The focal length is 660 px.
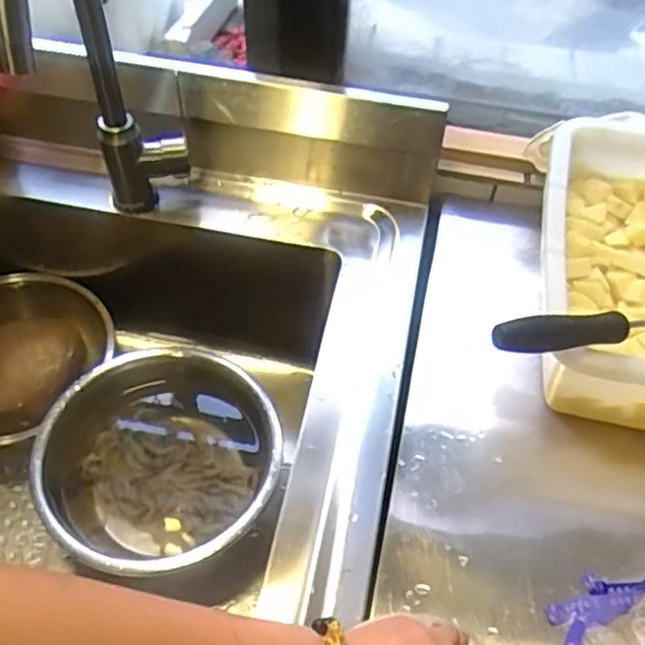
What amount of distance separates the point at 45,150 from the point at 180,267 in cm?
20.2

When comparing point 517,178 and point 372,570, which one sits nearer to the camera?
point 372,570

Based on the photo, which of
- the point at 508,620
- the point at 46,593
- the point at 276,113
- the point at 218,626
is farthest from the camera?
the point at 276,113

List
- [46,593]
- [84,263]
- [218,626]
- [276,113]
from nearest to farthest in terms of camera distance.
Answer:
[46,593] → [218,626] → [276,113] → [84,263]

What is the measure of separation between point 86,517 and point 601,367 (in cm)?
54.7

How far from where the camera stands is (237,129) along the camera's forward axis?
69.3 cm

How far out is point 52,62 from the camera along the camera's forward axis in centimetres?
67.3

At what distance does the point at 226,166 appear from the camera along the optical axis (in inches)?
28.83

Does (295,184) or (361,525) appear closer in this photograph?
(361,525)

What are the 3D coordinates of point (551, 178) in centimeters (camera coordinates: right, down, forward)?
(19.9, -12.5, 57.8)

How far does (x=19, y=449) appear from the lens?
75.6 centimetres

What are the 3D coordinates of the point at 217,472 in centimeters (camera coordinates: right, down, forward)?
(-11.7, 16.8, 73.7)

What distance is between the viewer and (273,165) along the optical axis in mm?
720

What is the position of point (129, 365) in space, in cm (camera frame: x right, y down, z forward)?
(-21.6, 4.9, 74.2)

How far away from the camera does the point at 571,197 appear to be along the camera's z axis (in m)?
0.620

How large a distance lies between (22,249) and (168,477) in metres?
0.320

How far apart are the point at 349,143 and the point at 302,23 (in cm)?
13.1

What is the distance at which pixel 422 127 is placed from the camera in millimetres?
652

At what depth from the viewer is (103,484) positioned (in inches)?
28.58

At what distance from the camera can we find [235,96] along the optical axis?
673 mm

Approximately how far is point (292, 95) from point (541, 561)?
556 millimetres

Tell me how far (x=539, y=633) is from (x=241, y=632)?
25.9 centimetres
